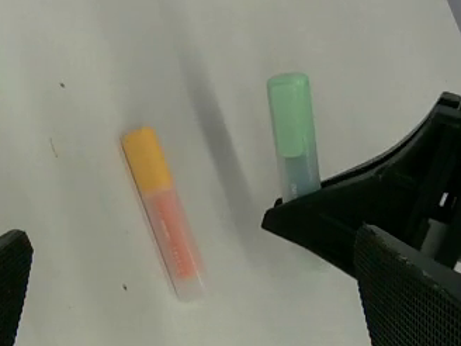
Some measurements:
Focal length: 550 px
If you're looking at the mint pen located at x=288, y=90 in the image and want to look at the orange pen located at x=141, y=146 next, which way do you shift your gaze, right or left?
left
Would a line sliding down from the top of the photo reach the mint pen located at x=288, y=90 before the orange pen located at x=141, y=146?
yes
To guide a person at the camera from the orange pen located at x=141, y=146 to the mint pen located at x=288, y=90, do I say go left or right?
right
